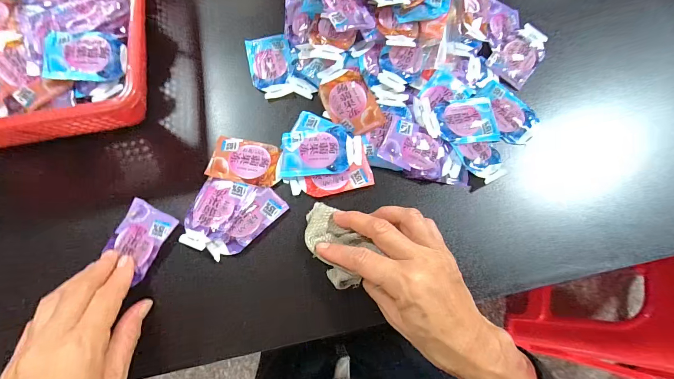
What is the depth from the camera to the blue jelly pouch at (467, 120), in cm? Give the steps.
Edge pixels: (437, 120), (496, 120)
Actual size parallel to the image plane ~ 5.8 cm
Size in the image = 496 - 437 = 59 px
Focal length ~ 310 px
Depth = focal length * actual size / size in the image = 310 * 5.8 / 59 = 30.5 cm
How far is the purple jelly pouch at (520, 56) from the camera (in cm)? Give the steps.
Edge pixels: (536, 28), (499, 77)
Actual size parallel to the image plane ~ 6.7 cm
Size in the image = sqrt((536 - 499)**2 + (77 - 28)**2) = 61 px
Depth = focal length * actual size / size in the image = 310 * 6.7 / 61 = 34.0 cm
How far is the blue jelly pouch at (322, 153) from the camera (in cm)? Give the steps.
Edge pixels: (280, 156), (356, 148)
Actual size parallel to the image plane ~ 7.5 cm
Size in the image = sqrt((356 - 280)**2 + (156 - 148)**2) = 76 px
Depth = focal length * actual size / size in the image = 310 * 7.5 / 76 = 30.6 cm
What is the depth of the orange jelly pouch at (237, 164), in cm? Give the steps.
Edge pixels: (207, 166), (279, 179)
Actual size parallel to the image plane ~ 7.3 cm
Size in the image = sqrt((279 - 207)**2 + (179 - 166)**2) = 73 px
Depth = focal length * actual size / size in the image = 310 * 7.3 / 73 = 31.0 cm
